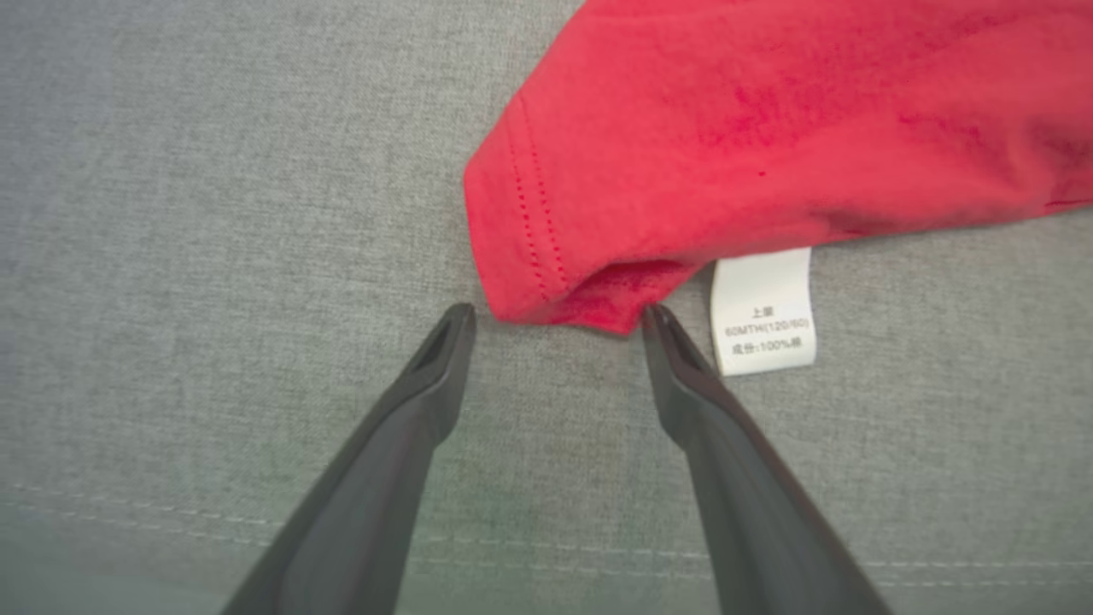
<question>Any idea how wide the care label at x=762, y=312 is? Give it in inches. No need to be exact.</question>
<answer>1 inch</answer>
